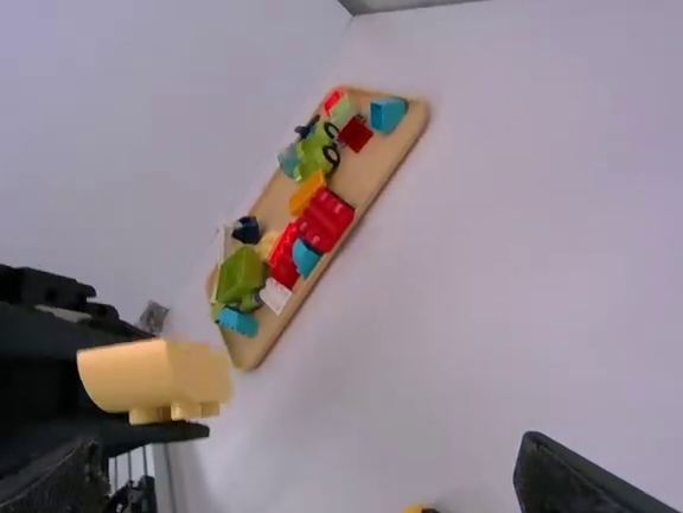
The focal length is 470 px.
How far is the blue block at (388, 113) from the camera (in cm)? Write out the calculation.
True span ≈ 3.9 cm
Opposite edges: (388, 97), (388, 133)
Span in pixels = 133 - 97 = 36 px
Distance from the camera = focal length · true span / span in pixels = 470 · 3.9 / 36 = 50.9 cm
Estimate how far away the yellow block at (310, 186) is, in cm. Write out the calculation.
True span ≈ 6.5 cm
Opposite edges: (290, 212), (322, 172)
Span in pixels = √((322 - 290)² + (212 - 172)²) = 51 px
Distance from the camera = focal length · true span / span in pixels = 470 · 6.5 / 51 = 59.9 cm
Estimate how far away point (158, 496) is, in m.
0.545
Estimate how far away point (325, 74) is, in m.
0.779
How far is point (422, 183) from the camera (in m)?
0.462
